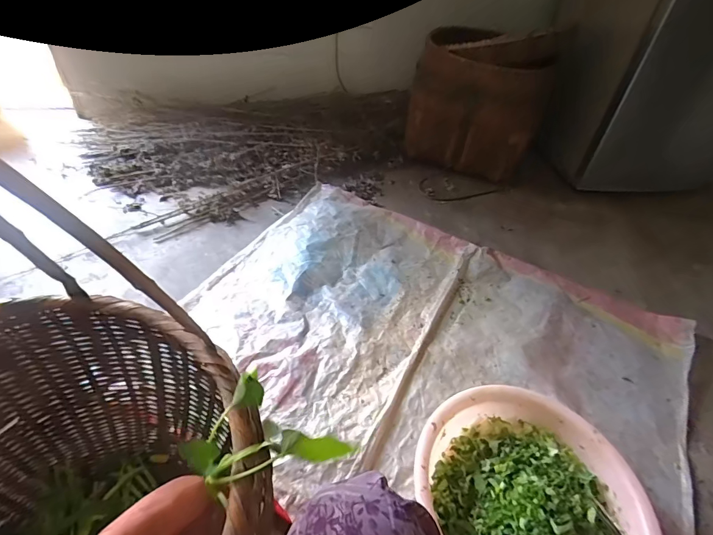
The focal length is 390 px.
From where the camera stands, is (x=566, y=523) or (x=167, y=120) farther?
(x=167, y=120)

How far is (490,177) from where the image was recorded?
1428 millimetres

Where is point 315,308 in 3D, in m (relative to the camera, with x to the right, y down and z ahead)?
(-0.102, 0.103, 0.985)

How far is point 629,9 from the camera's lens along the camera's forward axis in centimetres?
115.9

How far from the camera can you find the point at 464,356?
0.916 meters

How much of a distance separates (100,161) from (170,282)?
0.656 meters

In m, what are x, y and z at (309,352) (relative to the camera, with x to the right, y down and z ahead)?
(-0.105, 0.191, 0.882)

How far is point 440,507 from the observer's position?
0.660 m

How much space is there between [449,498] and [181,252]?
2.913ft

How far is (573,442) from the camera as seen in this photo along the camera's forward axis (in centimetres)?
71.7

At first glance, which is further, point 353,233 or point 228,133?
point 228,133

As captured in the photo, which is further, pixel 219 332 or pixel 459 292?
pixel 459 292

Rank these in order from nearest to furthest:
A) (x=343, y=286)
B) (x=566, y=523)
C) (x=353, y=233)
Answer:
(x=566, y=523)
(x=343, y=286)
(x=353, y=233)

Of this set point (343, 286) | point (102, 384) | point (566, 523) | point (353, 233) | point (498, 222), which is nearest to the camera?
point (566, 523)

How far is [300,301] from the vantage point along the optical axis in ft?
3.256

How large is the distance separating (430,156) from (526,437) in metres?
1.029

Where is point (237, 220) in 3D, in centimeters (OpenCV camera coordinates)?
(-36.6, -14.5, 120.6)

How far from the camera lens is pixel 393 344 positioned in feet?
3.034

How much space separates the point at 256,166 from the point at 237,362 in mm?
767

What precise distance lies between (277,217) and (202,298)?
36.8 cm

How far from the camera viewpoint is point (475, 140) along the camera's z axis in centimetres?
136.0

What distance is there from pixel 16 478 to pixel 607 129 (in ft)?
5.553

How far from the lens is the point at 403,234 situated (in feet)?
3.962
